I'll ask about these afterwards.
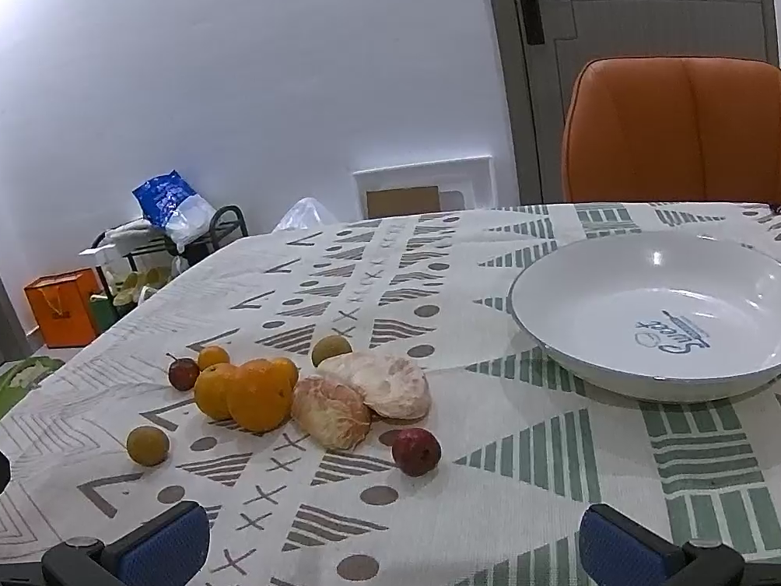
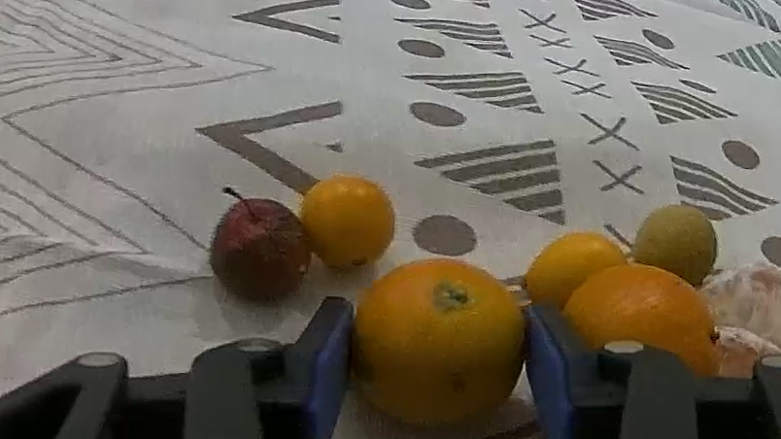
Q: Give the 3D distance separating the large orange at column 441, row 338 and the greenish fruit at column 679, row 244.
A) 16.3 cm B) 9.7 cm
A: B
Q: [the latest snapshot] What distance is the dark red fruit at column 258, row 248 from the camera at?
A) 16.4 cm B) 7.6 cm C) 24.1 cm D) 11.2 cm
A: A
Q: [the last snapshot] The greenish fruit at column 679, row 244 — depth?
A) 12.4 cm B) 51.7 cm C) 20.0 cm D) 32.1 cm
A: C
